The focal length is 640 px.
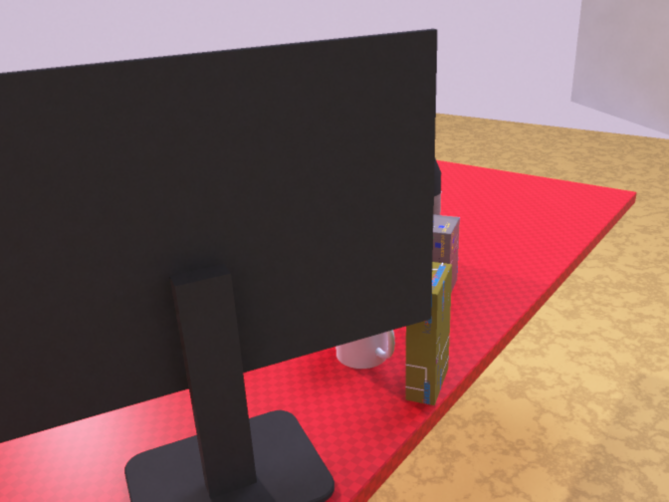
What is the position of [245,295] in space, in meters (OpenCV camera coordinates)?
(-0.093, 0.046, 0.671)

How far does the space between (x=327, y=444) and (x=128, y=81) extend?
0.495m

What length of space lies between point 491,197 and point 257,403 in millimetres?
910

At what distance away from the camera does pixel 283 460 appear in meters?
0.769

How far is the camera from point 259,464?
764 millimetres

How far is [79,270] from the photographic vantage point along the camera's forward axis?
589 mm

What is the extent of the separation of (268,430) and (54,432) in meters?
0.289

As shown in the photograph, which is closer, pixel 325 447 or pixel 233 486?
pixel 233 486

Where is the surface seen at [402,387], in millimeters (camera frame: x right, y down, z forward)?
(96, 193, 903)

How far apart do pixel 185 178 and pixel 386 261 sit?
0.828 feet

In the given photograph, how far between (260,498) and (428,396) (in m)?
0.267

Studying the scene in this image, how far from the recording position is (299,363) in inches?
38.15

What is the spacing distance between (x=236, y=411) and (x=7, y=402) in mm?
223

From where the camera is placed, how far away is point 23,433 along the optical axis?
625 millimetres

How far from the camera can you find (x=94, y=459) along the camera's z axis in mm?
798

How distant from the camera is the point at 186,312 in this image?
0.621 metres

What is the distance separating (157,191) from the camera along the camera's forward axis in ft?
1.943

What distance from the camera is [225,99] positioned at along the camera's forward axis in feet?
1.925

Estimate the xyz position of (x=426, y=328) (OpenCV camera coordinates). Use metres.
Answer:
(0.117, 0.098, 0.818)
